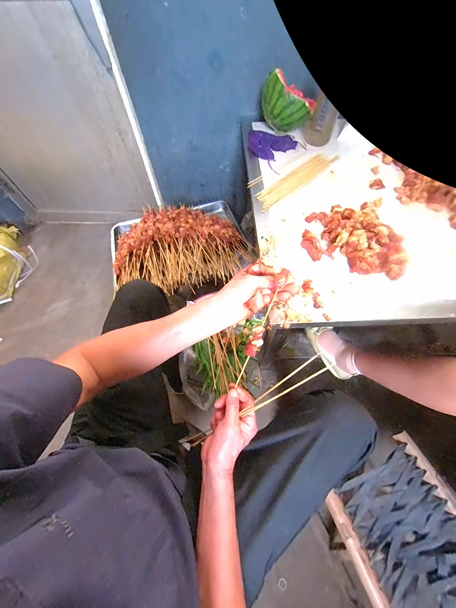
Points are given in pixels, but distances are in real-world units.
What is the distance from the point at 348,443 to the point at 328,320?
0.187m

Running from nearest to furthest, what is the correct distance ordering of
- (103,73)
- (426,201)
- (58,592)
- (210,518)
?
(58,592) → (210,518) → (426,201) → (103,73)

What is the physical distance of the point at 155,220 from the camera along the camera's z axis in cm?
64.9

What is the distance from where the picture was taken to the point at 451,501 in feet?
1.353

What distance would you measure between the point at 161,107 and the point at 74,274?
83.4 centimetres

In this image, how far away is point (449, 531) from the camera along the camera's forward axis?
1.293 feet

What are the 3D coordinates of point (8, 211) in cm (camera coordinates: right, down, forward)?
(-126.0, -53.2, 120.0)

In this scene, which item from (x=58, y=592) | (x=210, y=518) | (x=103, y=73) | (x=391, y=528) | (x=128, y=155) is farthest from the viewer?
(x=128, y=155)

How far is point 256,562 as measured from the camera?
28.4 centimetres

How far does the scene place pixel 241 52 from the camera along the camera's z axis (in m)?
0.683

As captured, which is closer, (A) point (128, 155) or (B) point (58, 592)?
(B) point (58, 592)

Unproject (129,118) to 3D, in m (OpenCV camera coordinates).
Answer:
(-0.389, -0.728, 0.821)

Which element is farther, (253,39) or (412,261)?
(253,39)

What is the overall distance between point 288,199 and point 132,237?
480mm

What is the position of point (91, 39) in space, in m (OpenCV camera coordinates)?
(-0.442, -0.854, 0.675)

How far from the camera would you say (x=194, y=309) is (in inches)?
13.25

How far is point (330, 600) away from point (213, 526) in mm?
579

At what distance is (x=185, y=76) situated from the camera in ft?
2.371

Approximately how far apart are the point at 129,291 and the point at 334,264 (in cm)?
42.9

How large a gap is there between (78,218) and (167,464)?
1362 mm

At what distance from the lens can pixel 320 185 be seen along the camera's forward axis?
1.861ft

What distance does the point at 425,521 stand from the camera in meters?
0.406

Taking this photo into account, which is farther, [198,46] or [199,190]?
[199,190]
